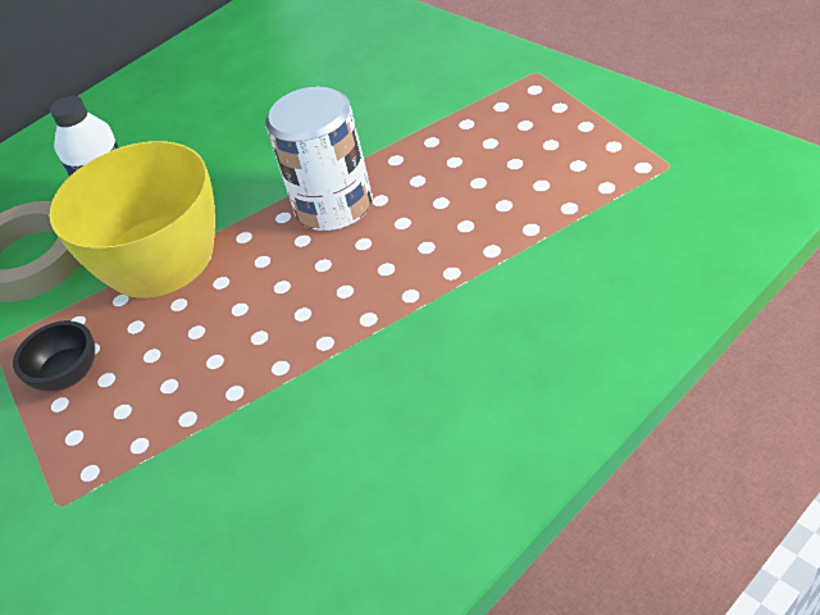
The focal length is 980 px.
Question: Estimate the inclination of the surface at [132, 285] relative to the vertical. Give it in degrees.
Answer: 18

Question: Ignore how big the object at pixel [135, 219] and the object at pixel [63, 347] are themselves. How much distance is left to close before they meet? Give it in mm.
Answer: 44

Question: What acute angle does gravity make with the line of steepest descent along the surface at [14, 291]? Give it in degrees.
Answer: 0

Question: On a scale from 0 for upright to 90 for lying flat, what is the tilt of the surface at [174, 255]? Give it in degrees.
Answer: 12

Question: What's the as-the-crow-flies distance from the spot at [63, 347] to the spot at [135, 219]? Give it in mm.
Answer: 153

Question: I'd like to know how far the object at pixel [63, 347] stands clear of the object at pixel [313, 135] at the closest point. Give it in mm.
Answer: 208

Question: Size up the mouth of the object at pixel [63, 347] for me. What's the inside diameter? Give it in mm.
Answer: 57

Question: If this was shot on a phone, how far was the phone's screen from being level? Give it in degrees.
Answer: 44

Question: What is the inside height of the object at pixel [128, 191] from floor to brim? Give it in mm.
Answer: 73

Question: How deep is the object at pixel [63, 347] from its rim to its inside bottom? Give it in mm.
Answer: 22

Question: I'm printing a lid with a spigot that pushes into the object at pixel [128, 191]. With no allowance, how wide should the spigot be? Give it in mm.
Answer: 136

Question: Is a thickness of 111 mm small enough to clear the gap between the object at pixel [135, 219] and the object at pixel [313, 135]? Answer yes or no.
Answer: no

